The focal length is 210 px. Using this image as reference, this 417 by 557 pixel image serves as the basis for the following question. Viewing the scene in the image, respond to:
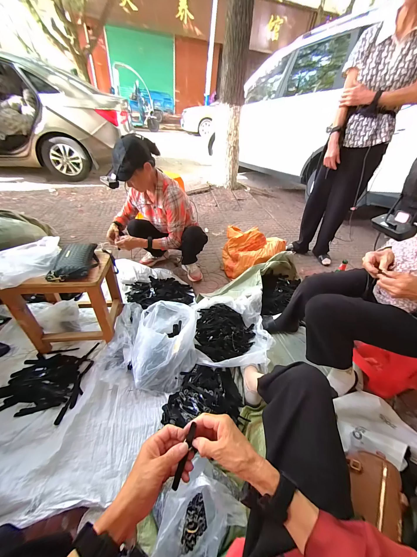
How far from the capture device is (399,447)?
59.5 cm

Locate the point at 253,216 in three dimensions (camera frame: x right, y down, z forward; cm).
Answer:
(44.4, -61.1, 201.8)

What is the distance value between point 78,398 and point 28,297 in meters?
0.600

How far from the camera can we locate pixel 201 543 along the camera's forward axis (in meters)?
0.443

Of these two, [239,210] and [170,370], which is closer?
[170,370]

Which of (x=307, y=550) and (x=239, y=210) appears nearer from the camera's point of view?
(x=307, y=550)

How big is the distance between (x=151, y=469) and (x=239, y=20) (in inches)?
107.82

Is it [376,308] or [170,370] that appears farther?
[170,370]

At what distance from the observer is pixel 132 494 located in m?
0.281

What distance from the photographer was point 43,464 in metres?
0.587

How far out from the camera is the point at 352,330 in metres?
0.692

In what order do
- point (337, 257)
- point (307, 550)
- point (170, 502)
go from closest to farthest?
1. point (307, 550)
2. point (170, 502)
3. point (337, 257)

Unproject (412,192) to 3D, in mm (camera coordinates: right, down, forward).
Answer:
(492, -208, 496)

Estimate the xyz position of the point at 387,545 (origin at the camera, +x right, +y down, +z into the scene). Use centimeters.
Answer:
(21.7, 32.4, 25.0)

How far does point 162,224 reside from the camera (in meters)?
1.174

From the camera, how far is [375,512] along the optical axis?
0.482 meters

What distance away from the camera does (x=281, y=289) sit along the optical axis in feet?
3.910

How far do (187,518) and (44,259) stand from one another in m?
0.836

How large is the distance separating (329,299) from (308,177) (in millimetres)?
2135

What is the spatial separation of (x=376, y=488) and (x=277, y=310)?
2.159ft

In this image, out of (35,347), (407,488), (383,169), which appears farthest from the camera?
(383,169)

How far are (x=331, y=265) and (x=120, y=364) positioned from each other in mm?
1519

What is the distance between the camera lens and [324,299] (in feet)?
2.163
